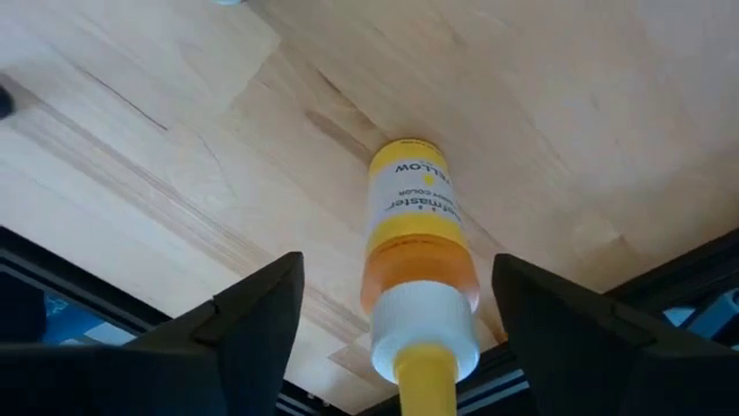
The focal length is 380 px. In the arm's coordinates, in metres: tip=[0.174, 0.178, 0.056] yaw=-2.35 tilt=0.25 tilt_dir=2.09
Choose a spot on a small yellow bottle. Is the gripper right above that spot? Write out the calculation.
Small yellow bottle: pixel (412, 250)
Where the gripper would land: (404, 270)
Gap right in the picture ≈ 0.002 m
Gap up in the picture ≈ 0.009 m
Picture right, in the arm's axes = (cos(yaw), sin(yaw)) = (cos(-2.35), sin(-2.35)) = (-0.703, -0.711)
Picture up, in the arm's axes = (-sin(yaw), cos(yaw)) = (0.711, -0.703)
Move = gap right × picture right + gap up × picture up = 0.002 × (-0.703, -0.711) + 0.009 × (0.711, -0.703) = (0.005, -0.008) m
Goal = tip + move = (0.174, 0.178) + (0.005, -0.008) = (0.179, 0.170) m
Distance to move = √(0.005² + (-0.008)²) = 0.009 m
Lined up (within 0.02 m)? 0.009 < 0.02, so yes
